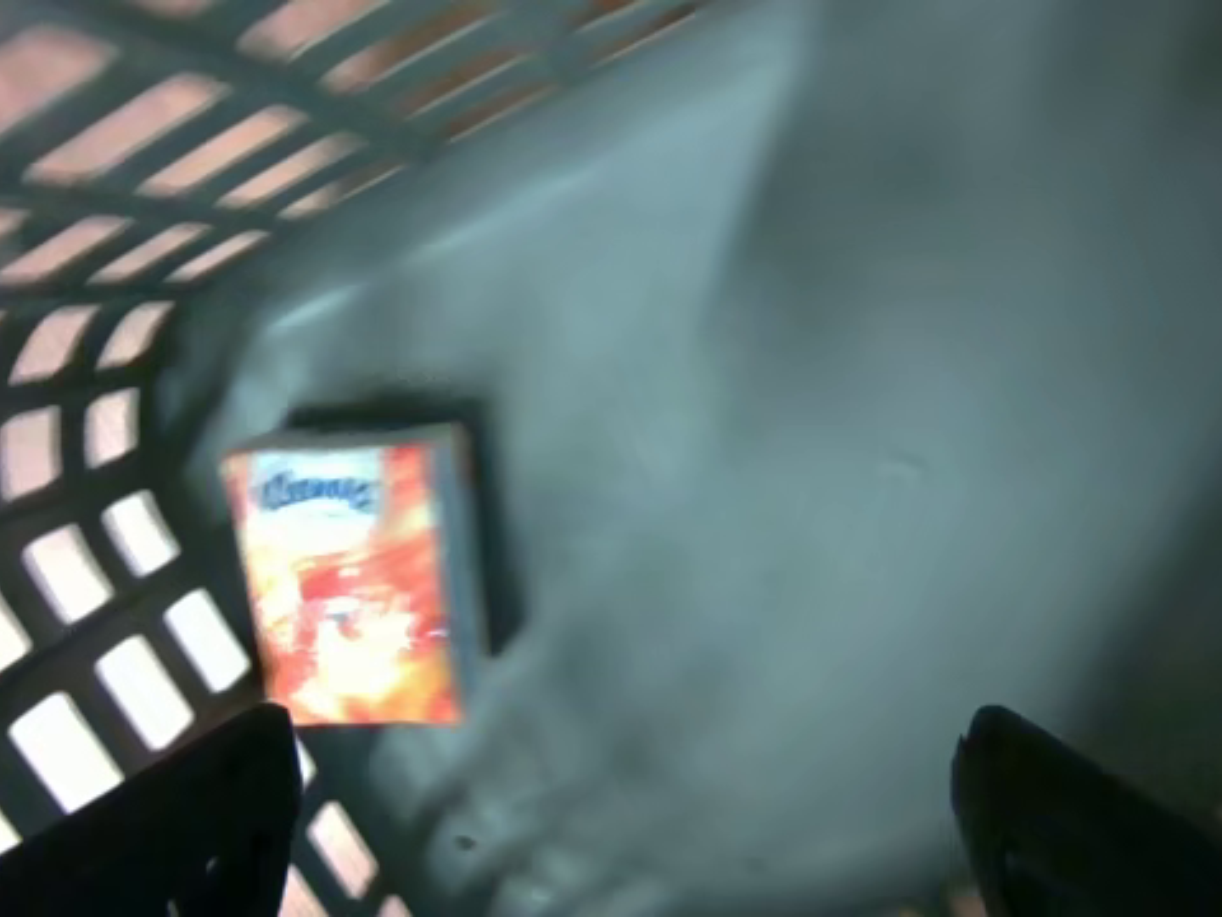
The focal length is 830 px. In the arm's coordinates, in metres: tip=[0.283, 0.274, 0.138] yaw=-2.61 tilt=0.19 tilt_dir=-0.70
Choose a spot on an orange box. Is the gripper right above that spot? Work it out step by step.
Orange box: pixel (347, 584)
Spot straight below the gripper: (648, 462)
Gap right in the picture ~ -0.071 m
Gap up in the picture ~ -0.026 m
Picture right, in the arm's axes = (cos(yaw), sin(yaw)) = (cos(-2.61), sin(-2.61)) = (-0.862, -0.507)
Picture up, in the arm's axes = (-sin(yaw), cos(yaw)) = (0.507, -0.862)
Move = gap right * picture right + gap up * picture up = -0.071 * (-0.862, -0.507) + (-0.026) * (0.507, -0.862) = (0.048, 0.058) m
Goal = tip + move = (0.283, 0.274) + (0.048, 0.058) = (0.331, 0.332) m
Length of the move = sqrt(0.048**2 + 0.058**2) = 0.075 m
Lined up (within 0.02 m)? 0.075 >= 0.02, so no
